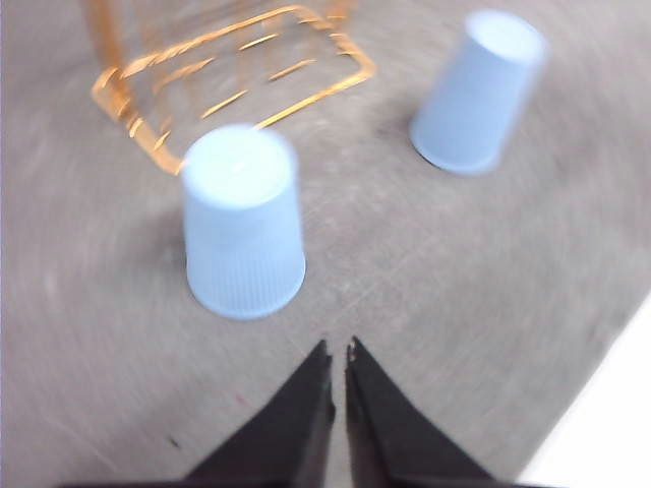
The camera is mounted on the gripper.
Is the rack located at (229, 71) less than 24 centimeters away from where the picture was taken?
no
Now find how far the spot at (538, 26) is from the spot at (615, 293). In cm, please. Answer in a sentence.
The segment joining the spot at (615, 293) and the spot at (538, 26) has a length of 35.0 centimeters.
What is the true 3D distance from the rack located at (229, 71) to the spot at (91, 400) (cm)? Answer in a sentence.
The direct distance between the rack located at (229, 71) and the spot at (91, 400) works out to 31.3 centimeters.
Is the separation between the spot at (276, 320) and the camera under 50 centimeters?
yes
the camera and the spot at (91, 400) less than 20 centimeters apart?
no
the depth at the spot at (62, 166) (cm)? Answer in a sentence.
The camera sees the spot at (62, 166) at a depth of 37.0 centimeters.
